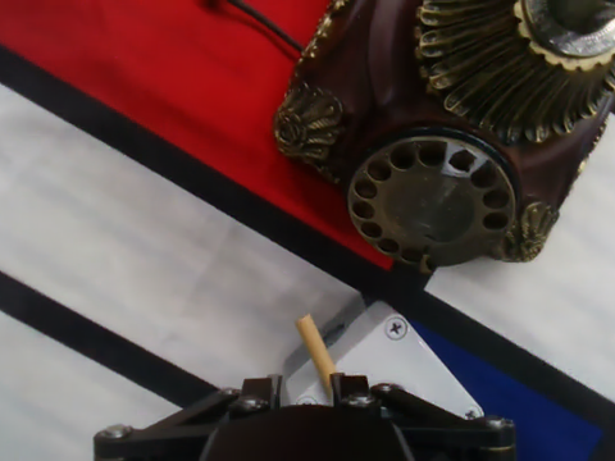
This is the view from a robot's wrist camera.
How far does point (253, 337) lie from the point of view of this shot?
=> Roughly 0.368 metres
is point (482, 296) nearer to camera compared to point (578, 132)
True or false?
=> False
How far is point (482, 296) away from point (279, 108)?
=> Roughly 0.181 metres
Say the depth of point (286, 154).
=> Roughly 0.340 metres
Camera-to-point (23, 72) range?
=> Roughly 0.348 metres
